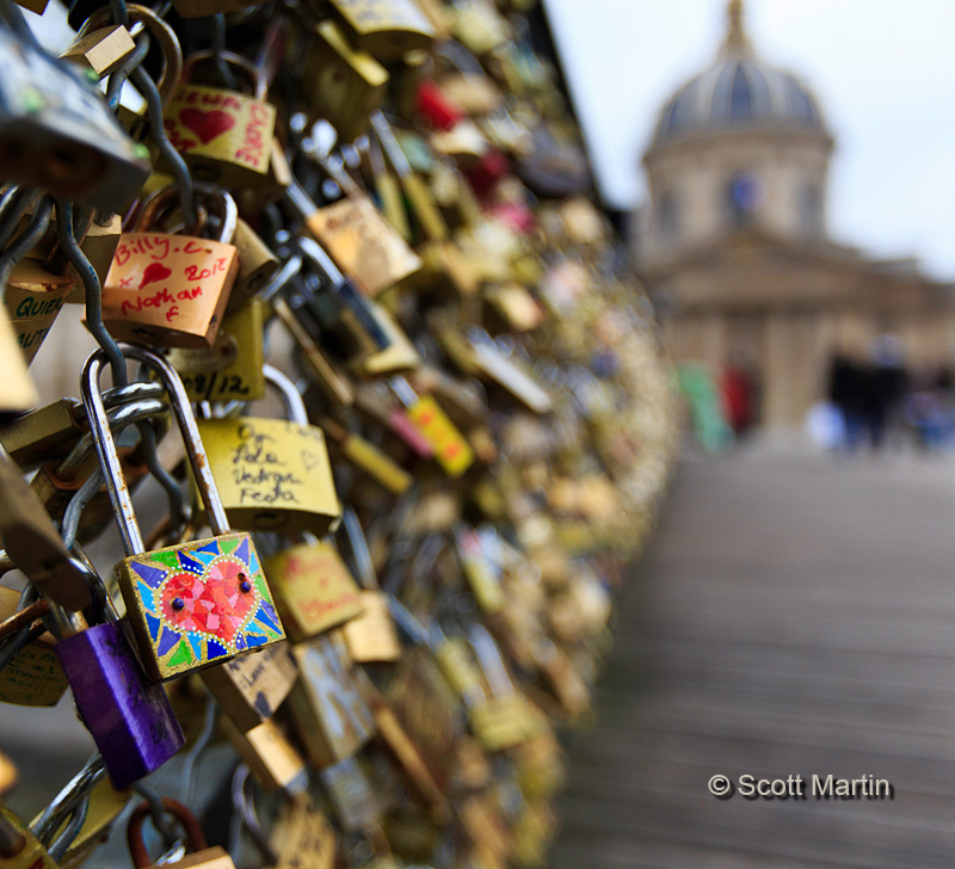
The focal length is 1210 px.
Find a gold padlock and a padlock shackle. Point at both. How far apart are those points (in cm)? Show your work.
Gold padlock: at (273, 468), depth ≈ 35.1 cm
Padlock shackle: at (114, 454), depth ≈ 29.8 cm
Offset in the image plane ≈ 3.1 cm
Depth offset = 35.1 − 29.8 = 5.3 cm
Distance = √(offset in the image plane² + depth offset²) = √(3.1² + 5.3²) = 6.1 cm
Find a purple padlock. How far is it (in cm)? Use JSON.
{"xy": [118, 702], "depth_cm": 27.1}
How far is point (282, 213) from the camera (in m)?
0.42
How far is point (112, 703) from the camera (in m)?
0.27
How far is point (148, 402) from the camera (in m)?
0.32
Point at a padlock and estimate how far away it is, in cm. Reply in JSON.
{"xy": [188, 574], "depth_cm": 29.2}
